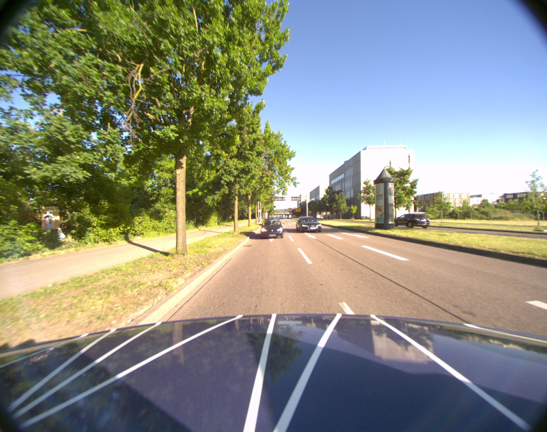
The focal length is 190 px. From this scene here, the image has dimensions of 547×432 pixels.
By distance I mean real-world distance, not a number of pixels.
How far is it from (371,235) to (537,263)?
29.8ft

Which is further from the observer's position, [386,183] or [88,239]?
[386,183]

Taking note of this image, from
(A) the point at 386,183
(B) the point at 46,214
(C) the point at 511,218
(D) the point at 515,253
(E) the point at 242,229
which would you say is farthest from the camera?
(C) the point at 511,218

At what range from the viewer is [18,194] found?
6.19m

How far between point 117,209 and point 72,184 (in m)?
5.96

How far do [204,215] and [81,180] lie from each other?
18096 millimetres

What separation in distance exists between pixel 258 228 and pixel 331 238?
11.7m

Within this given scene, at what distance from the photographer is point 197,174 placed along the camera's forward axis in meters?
9.49

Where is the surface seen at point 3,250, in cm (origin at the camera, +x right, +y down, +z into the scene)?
(-781, 93, 553)

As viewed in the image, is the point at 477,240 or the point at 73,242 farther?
the point at 477,240

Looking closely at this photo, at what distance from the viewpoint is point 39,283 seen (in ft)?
15.1

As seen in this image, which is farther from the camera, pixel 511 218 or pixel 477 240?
pixel 511 218

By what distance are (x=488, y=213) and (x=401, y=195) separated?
123ft

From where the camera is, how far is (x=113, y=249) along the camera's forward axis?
902 cm

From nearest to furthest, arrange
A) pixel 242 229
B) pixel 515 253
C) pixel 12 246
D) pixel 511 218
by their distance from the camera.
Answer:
pixel 12 246, pixel 515 253, pixel 242 229, pixel 511 218

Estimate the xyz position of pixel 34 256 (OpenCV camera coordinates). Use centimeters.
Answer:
(-830, 133, 665)

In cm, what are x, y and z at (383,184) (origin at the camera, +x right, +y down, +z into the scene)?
(912, -280, 1612)

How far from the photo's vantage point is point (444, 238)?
411 inches

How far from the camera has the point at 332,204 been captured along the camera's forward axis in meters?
70.1

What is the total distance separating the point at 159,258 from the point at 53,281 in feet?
9.26

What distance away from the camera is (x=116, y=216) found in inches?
374

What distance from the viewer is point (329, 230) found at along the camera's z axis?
2012cm

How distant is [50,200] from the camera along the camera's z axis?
6.97 metres
